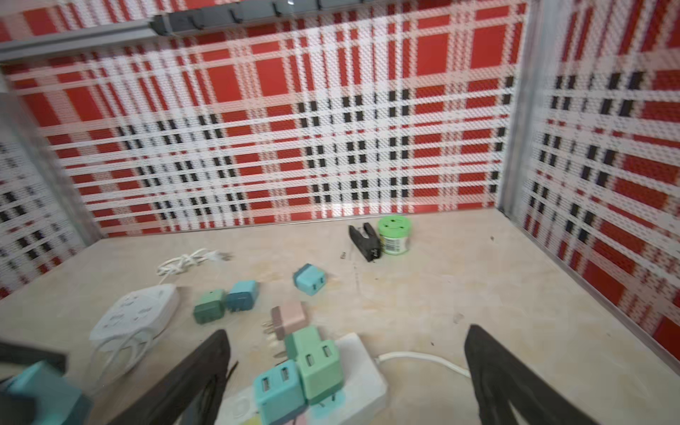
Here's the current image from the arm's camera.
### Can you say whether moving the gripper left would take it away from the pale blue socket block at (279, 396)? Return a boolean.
False

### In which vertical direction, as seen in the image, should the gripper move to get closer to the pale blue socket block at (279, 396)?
Down

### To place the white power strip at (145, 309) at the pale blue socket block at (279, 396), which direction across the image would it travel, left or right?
Right

